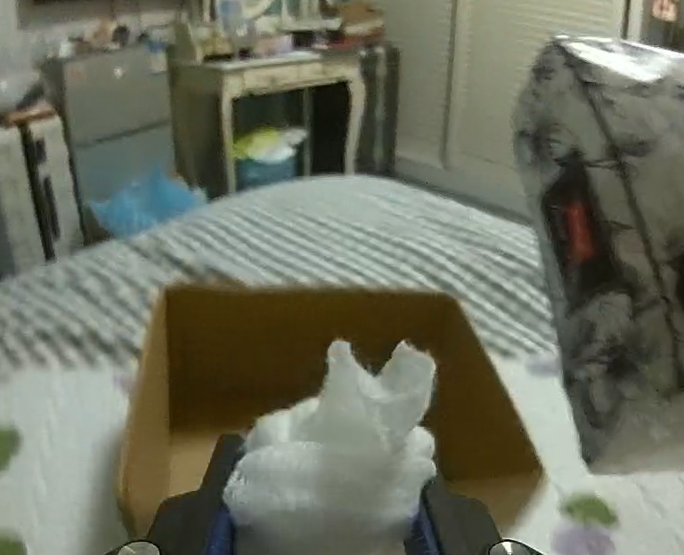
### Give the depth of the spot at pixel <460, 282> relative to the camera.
0.58 m, roughly.

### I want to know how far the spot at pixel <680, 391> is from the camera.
It's roughly 0.10 m from the lens.

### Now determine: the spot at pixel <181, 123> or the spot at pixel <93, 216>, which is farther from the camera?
The spot at pixel <181, 123> is the more distant one.

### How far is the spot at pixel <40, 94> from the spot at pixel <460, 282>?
Best guess: 1.49 m.

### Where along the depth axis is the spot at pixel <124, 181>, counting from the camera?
Around 1.74 m.

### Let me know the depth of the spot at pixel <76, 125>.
Roughly 1.53 m from the viewpoint.

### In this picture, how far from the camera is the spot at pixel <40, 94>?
Roughly 1.46 m.

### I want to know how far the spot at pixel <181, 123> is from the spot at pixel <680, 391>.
They're about 2.19 m apart.

